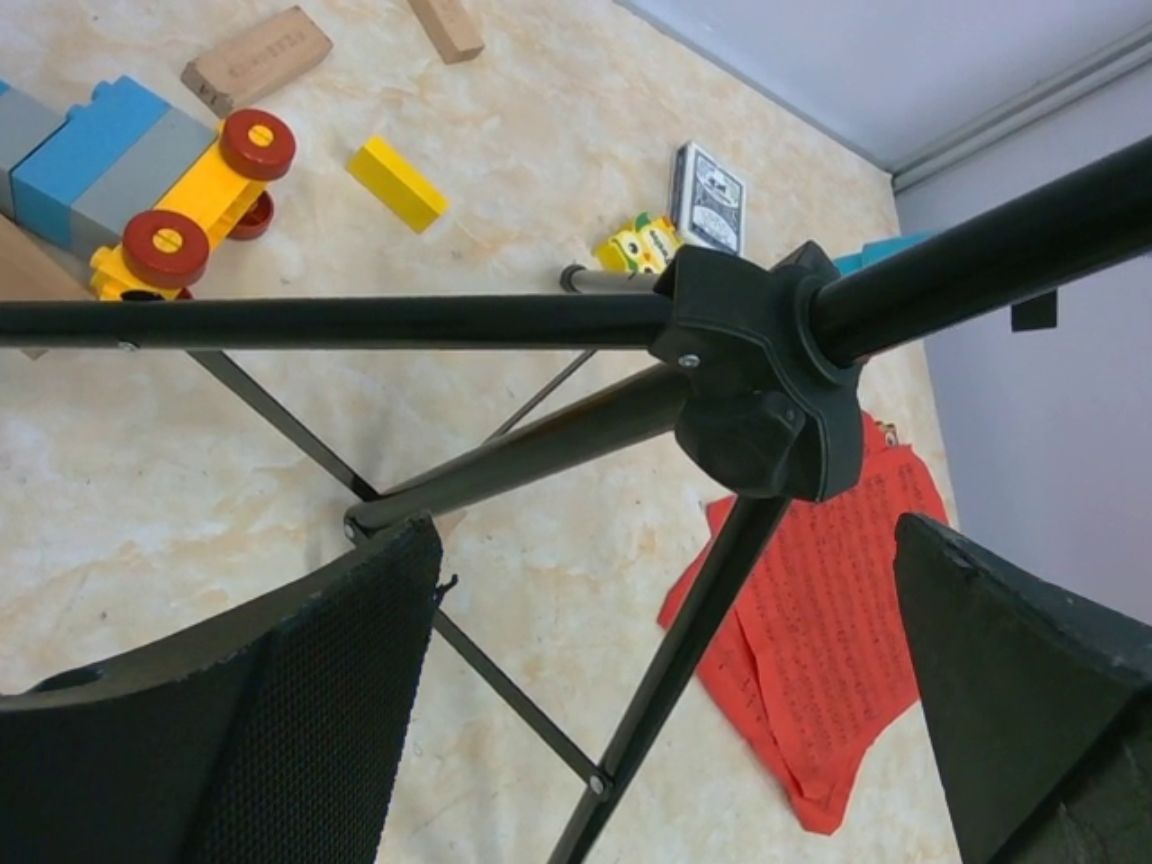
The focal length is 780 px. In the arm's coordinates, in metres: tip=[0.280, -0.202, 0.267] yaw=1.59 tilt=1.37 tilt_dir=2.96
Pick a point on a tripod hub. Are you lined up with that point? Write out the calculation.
Tripod hub: pixel (767, 369)
Going straight down, the gripper lands at: (244, 659)
Offset right in the picture ~ 0.013 m
Offset up in the picture ~ 0.034 m
Picture right, in the arm's axes = (cos(yaw), sin(yaw)) = (cos(1.59), sin(1.59)) = (-0.019, 1.000)
Picture up, in the arm's axes = (-sin(yaw), cos(yaw)) = (-1.000, -0.019)
Move = offset right * picture right + offset up * picture up = 0.013 * (-0.019, 1.000) + 0.034 * (-1.000, -0.019) = (-0.034, 0.012) m
Target = tip + move = (0.280, -0.202) + (-0.034, 0.012) = (0.246, -0.190) m
Distance to move = sqrt((-0.034)**2 + 0.012**2) = 0.036 m
Lined up (within 0.02 m)? 0.036 >= 0.02, so no
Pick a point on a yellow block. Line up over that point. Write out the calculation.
Yellow block: pixel (396, 184)
Going straight down, the gripper lands at: (244, 659)
Offset right in the picture ~ 0.017 m
Offset up in the picture ~ 0.239 m
Picture right, in the arm's axes = (cos(yaw), sin(yaw)) = (cos(1.59), sin(1.59)) = (-0.019, 1.000)
Picture up, in the arm's axes = (-sin(yaw), cos(yaw)) = (-1.000, -0.019)
Move = offset right * picture right + offset up * picture up = 0.017 * (-0.019, 1.000) + 0.239 * (-1.000, -0.019) = (-0.239, 0.012) m
Target = tip + move = (0.280, -0.202) + (-0.239, 0.012) = (0.041, -0.190) m
Distance to move = sqrt((-0.239)**2 + 0.012**2) = 0.239 m
Lined up before the move (within 0.02 m)? 0.239 >= 0.02, so no
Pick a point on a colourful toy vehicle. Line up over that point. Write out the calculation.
Colourful toy vehicle: pixel (126, 171)
Going straight down, the gripper lands at: (244, 659)
Offset right in the picture ~ -0.092 m
Offset up in the picture ~ 0.167 m
Picture right, in the arm's axes = (cos(yaw), sin(yaw)) = (cos(1.59), sin(1.59)) = (-0.019, 1.000)
Picture up, in the arm's axes = (-sin(yaw), cos(yaw)) = (-1.000, -0.019)
Move = offset right * picture right + offset up * picture up = -0.092 * (-0.019, 1.000) + 0.167 * (-1.000, -0.019) = (-0.165, -0.095) m
Target = tip + move = (0.280, -0.202) + (-0.165, -0.095) = (0.115, -0.297) m
Distance to move = sqrt((-0.165)**2 + (-0.095)**2) = 0.190 m
Lined up before the move (within 0.02 m)? 0.190 >= 0.02, so no
